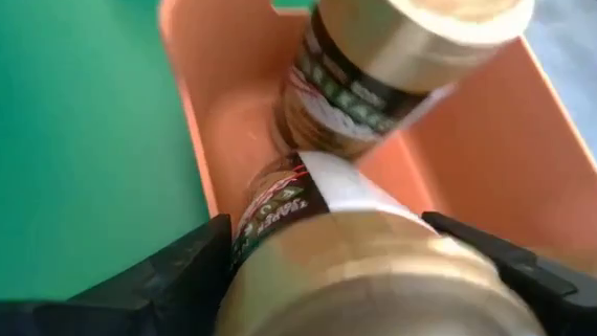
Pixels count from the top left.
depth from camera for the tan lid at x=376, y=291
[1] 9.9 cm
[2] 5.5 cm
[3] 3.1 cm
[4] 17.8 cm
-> [2] 5.5 cm
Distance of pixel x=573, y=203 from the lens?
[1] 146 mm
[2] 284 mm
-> [1] 146 mm
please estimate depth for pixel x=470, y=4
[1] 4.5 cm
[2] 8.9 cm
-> [2] 8.9 cm
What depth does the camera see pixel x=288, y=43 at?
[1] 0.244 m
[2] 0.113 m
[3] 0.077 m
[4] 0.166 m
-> [4] 0.166 m
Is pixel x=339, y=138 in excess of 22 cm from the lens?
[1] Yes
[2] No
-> [2] No
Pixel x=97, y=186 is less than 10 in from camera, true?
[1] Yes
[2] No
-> [1] Yes
